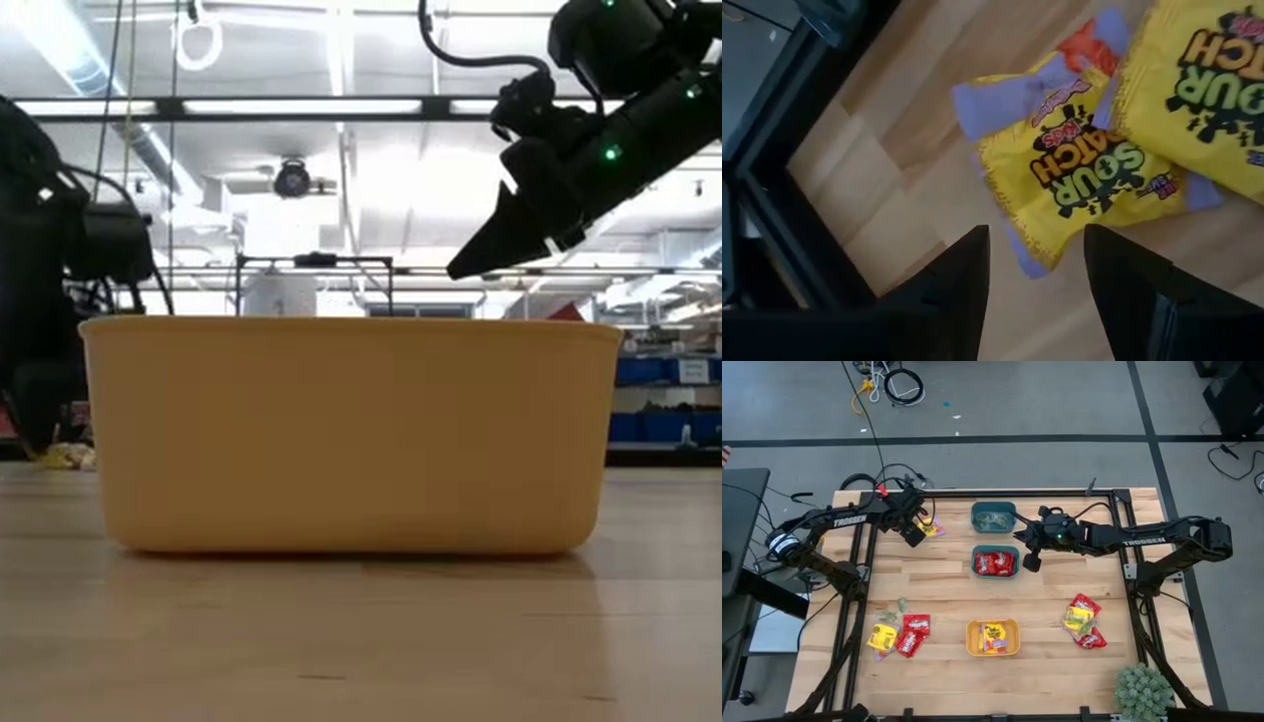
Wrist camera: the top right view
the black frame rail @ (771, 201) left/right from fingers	0.13 meters left
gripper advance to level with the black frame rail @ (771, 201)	0.05 meters
